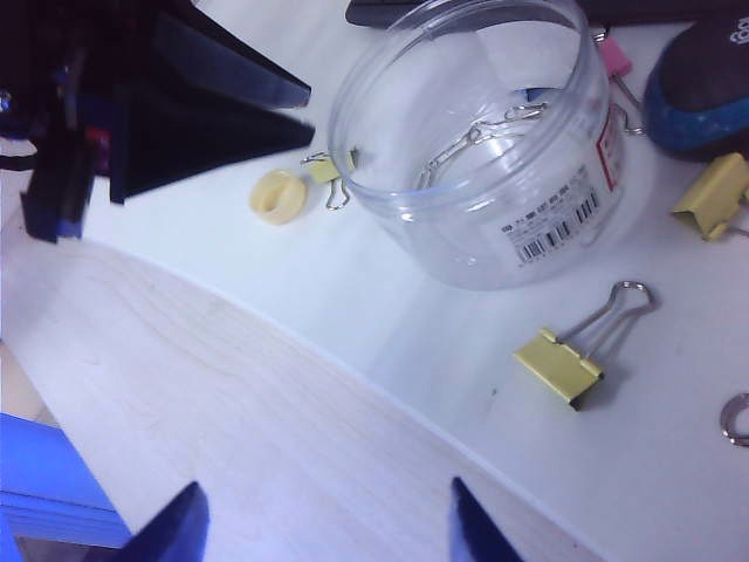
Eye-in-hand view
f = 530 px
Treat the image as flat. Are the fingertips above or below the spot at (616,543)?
Above.
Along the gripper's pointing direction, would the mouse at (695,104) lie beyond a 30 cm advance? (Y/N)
N.
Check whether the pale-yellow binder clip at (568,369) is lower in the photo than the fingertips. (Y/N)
N.
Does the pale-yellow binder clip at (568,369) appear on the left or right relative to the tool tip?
right
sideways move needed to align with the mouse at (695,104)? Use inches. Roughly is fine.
right: 4
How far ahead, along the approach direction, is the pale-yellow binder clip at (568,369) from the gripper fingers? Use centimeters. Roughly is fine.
7
